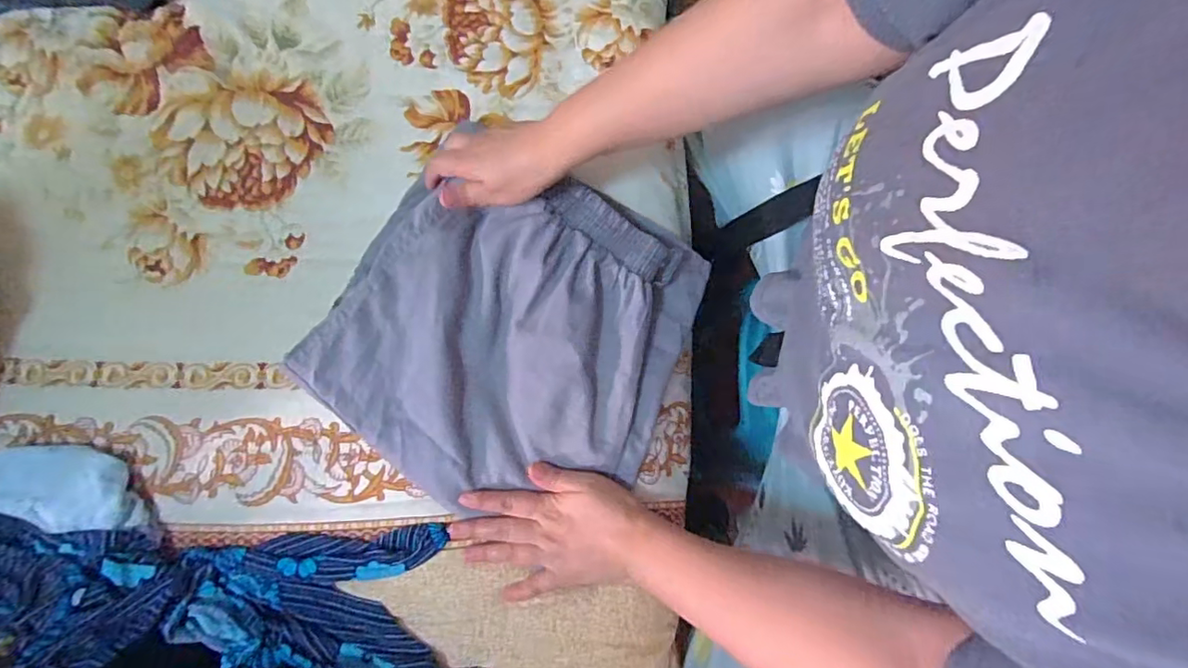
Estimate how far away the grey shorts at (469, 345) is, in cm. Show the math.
Endpoints: (630, 208), (420, 490)
Real size ≈ 30.3 cm
Size in pixels = √((630 − 420)² + (490 − 208)²) = 352 px
Focal length ≈ 560 px
Distance = focal length × real size ÷ size in pixels = 560 × 30.3 ÷ 352 = 48.2 cm
